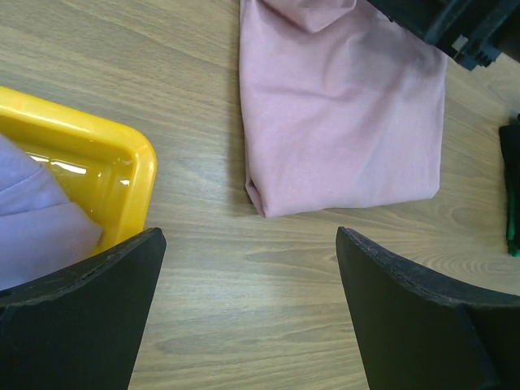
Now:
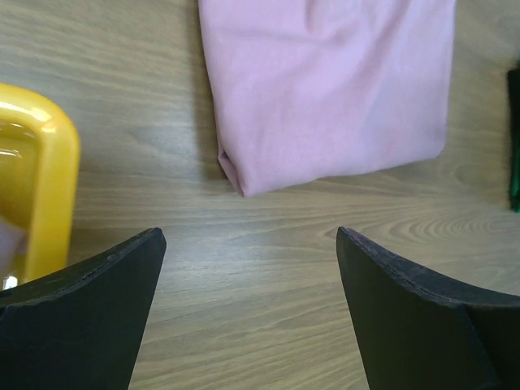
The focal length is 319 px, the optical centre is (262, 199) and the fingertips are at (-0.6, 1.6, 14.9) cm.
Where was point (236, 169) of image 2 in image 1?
[260, 195]
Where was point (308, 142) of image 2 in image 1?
[319, 177]
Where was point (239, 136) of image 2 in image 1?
[264, 168]
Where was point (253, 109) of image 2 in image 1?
[277, 148]
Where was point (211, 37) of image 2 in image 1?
[247, 92]
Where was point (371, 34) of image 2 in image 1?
[374, 94]
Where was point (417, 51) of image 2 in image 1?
[413, 108]
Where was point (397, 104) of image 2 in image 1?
[396, 150]
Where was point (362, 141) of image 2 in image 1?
[365, 180]
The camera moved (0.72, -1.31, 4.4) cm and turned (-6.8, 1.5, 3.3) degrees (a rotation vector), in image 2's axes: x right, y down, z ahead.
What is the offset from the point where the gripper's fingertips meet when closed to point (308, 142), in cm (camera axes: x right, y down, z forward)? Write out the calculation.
Same point in image 1: (319, 177)
Lens distortion: small
Corrected for the turn = (319, 177) rotated by (6.8, -1.5, -3.3) degrees = (309, 136)
Disparity in y = 136 - 142 = -6 px, too small to triangulate
Depth ≈ 21.2 cm
Right of the camera = (x - centre x) · depth / focal length = (308 - 262) · 21.2 / 319 = 3.1 cm
Down from the camera = (y - centre y) · depth / focal length = (142 - 199) · 21.2 / 319 = -3.8 cm
Offset = (right, down, depth) - fingertips = (3.1, -3.8, 21.2) - (-0.6, 1.6, 14.9) = (3.7, -5.4, 6.3) cm
Between the fingers? no
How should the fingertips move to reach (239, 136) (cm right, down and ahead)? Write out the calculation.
Same point in image 1: (264, 168)
Lens distortion: small
Corrected for the turn = (264, 168) rotated by (6.8, -1.5, -3.3) degrees = (253, 129)
Disparity in x = 253 - 239 = 14 px
Pixels from centre = 253 - 262 = -9 px
Depth = (focal length · move right - pixels from centre · move ahead) / disparity = (319 · 0.72 - (-9) · 4.4) / 14 = (229.68 - (-39.6)) / 14 = 269.28 / 14 = 19.2 cm
Right of the camera = (x - centre x) · depth / focal length = (239 - 262) · 19.2 / 319 = -1.4 cm
Down from the camera = (y - centre y) · depth / focal length = (136 - 199) · 19.2 / 319 = -3.8 cm
Offset = (right, down, depth) - fingertips = (-1.4, -3.8, 19.2) - (-0.6, 1.6, 14.9) = (-0.8, -5.4, 4.3) cm
Between the fingers? no
